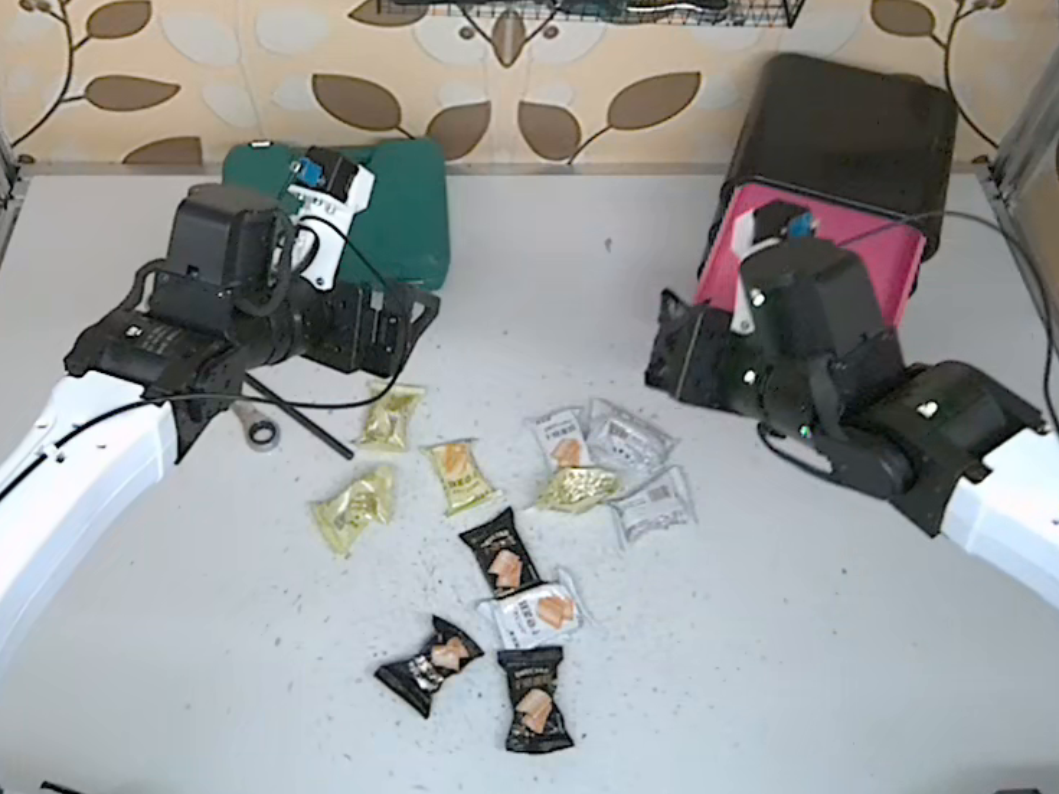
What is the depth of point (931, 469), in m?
0.53
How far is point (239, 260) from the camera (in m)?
0.63
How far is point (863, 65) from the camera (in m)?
1.12
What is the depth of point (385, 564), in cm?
92.9
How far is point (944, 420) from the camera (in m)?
0.54
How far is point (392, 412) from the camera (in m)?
1.00
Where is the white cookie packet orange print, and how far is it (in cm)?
(562, 433), 99.3 cm
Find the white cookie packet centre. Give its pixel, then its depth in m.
(539, 614), 0.882 m
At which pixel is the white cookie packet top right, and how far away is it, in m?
(618, 440), 0.982 m
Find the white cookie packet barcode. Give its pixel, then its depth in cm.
(667, 500), 95.0 cm
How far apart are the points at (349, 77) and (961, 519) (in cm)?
80.9
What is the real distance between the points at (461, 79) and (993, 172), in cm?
64.4
